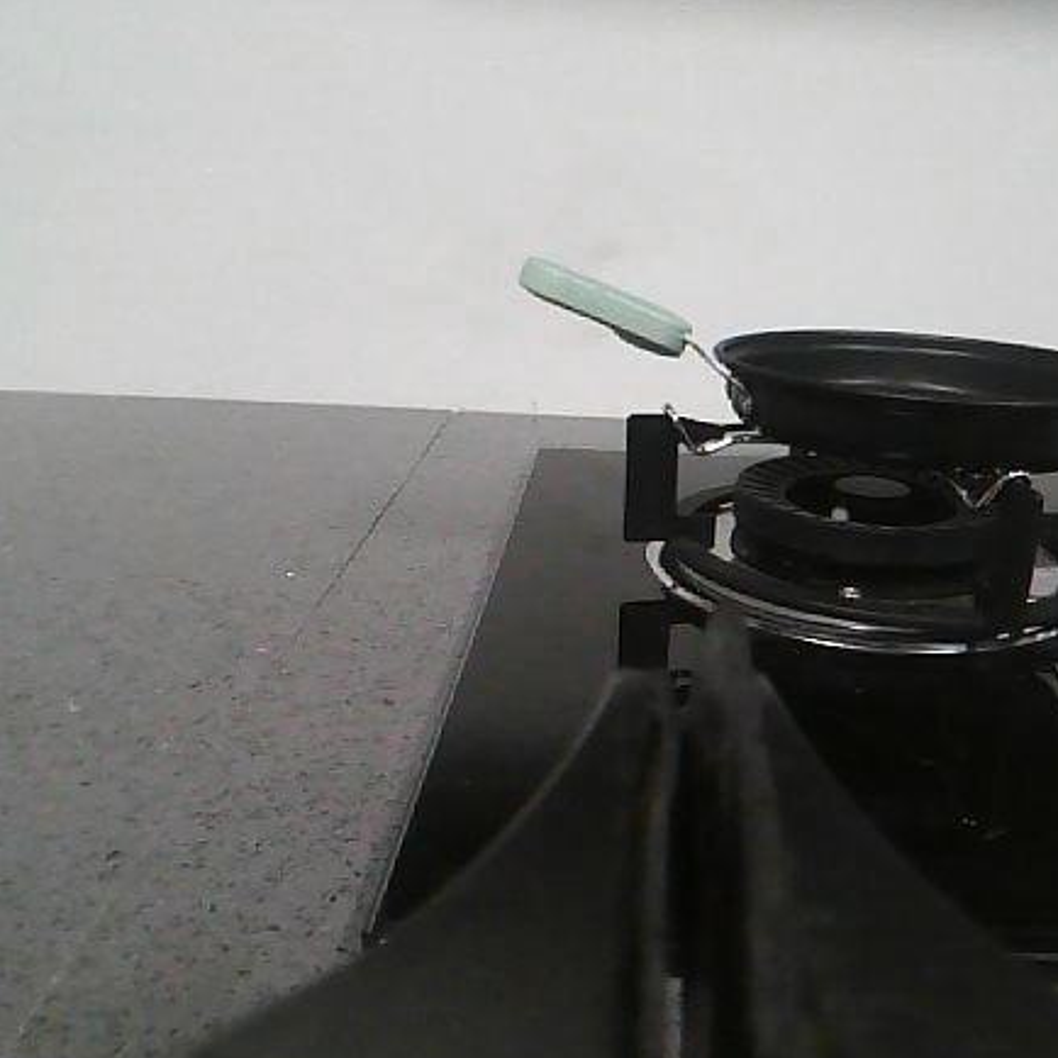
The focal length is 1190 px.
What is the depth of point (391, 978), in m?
0.063
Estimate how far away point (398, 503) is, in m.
0.557
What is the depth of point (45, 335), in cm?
71.0
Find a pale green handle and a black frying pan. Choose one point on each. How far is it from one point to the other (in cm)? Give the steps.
Pale green handle: at (647, 325), depth ~ 42.3 cm
Black frying pan: at (947, 403), depth ~ 38.6 cm
Gap across the image ~ 10.3 cm
Depth gap = 42.3 - 38.6 = 3.7 cm
Straight-line distance = sqrt(gap across the image**2 + depth gap**2) = sqrt(10.3**2 + 3.7**2) = 10.9 cm
